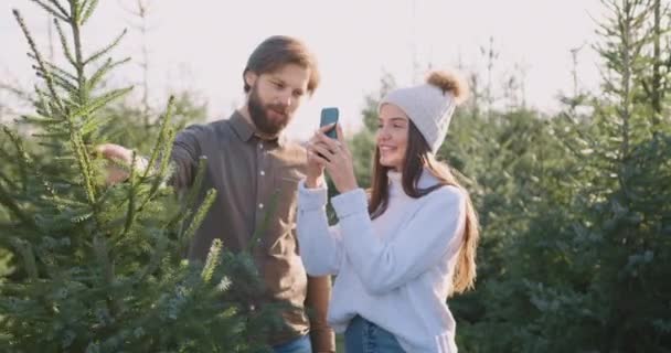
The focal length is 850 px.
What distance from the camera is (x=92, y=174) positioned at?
2.46 meters

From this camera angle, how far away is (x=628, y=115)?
6.07 metres

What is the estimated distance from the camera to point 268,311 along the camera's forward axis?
9.88 ft

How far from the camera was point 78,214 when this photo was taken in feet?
7.94

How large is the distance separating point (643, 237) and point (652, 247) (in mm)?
82

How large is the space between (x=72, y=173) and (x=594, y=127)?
5265 millimetres

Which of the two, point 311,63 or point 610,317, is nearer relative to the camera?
point 311,63

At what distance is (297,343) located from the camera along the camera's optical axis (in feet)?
12.7

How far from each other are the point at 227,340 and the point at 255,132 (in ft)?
5.42

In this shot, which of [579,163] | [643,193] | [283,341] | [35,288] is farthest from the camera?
[579,163]

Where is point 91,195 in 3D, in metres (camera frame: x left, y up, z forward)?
(0.70, -0.06, 2.43)

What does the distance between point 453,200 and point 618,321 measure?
9.19ft

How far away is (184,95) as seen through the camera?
12727mm

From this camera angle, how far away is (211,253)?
98.5 inches

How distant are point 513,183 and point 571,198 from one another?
237 cm

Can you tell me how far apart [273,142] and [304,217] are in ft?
3.12

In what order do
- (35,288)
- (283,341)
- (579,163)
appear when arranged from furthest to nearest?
(579,163) > (283,341) > (35,288)

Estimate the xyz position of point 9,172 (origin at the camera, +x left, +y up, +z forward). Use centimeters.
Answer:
(131, 2, 342)

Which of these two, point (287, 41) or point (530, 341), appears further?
point (530, 341)

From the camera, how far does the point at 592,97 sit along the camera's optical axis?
22.9 ft

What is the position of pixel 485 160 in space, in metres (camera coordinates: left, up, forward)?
(-1.90, 0.20, 10.80)

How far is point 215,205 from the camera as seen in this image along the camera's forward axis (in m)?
3.90

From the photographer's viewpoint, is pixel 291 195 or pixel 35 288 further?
pixel 291 195
